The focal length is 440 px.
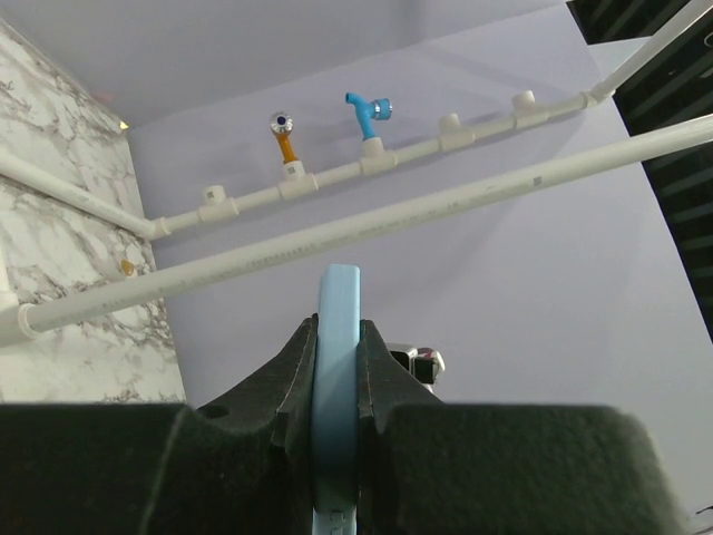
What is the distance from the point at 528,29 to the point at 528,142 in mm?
246

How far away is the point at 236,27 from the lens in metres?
0.709

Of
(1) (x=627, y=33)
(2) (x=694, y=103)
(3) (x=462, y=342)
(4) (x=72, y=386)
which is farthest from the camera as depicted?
(1) (x=627, y=33)

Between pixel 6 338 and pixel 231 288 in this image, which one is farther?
pixel 231 288

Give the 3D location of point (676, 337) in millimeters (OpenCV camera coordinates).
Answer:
(573, 116, 782)

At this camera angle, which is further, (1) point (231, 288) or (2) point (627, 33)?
(2) point (627, 33)

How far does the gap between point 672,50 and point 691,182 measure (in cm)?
64.5

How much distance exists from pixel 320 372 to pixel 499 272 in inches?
29.78

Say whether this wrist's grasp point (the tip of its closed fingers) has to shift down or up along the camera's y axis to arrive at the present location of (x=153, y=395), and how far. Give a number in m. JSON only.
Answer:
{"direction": "down", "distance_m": 0.166}

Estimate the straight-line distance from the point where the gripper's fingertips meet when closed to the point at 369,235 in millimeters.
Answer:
259

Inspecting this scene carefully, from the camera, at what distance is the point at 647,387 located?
77.3cm

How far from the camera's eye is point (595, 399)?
77.4cm

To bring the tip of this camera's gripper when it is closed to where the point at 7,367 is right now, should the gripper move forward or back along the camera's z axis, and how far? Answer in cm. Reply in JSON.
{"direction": "forward", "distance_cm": 26.0}

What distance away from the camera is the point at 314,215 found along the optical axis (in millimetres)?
839

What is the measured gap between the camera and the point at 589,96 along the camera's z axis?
31.60 inches

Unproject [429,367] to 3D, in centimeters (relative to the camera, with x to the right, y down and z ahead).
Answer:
(6.2, 8.4, 38.8)

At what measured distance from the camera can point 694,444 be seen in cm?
75.9

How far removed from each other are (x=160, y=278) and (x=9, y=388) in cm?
18.5

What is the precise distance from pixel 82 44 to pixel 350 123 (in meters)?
0.454

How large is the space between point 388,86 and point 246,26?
291mm

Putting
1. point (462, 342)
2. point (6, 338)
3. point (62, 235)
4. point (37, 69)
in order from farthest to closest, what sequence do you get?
point (462, 342)
point (37, 69)
point (62, 235)
point (6, 338)

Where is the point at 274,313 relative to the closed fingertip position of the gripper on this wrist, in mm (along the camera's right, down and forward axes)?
(-153, 57, 670)

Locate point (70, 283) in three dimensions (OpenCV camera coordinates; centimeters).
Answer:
(-36.2, 1.3, 54.0)

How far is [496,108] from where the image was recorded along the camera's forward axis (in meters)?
0.852

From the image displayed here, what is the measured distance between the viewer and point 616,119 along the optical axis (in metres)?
0.831

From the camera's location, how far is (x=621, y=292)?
0.795 meters

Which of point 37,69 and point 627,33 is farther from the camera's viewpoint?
point 627,33
